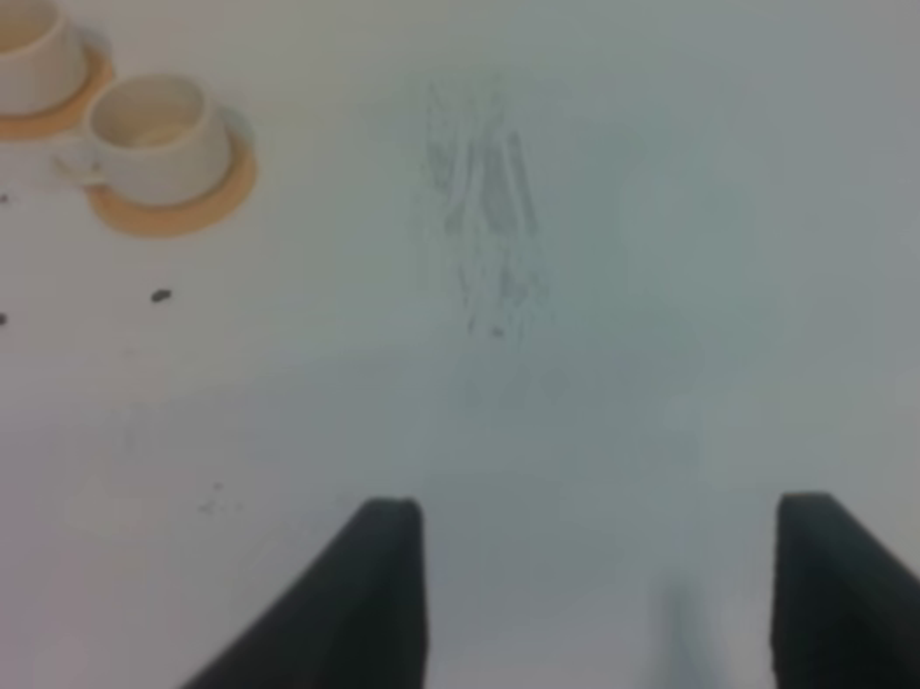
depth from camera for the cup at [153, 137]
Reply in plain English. Relative to the camera, the cup at [153, 137] sits at a depth of 49.5 cm.
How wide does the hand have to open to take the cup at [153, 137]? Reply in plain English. To grasp the cup at [153, 137], the gripper must open about 6.1 cm.
